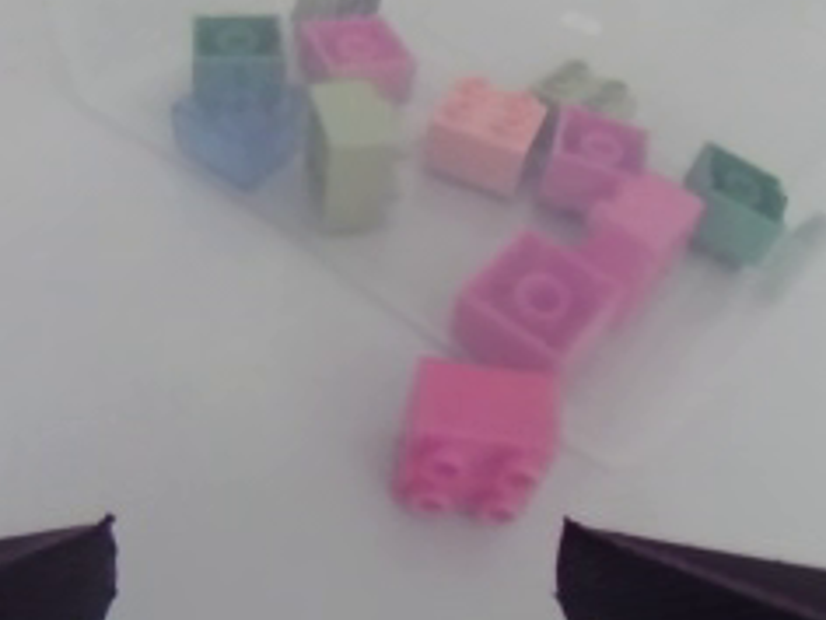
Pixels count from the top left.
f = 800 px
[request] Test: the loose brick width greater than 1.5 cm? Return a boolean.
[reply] True
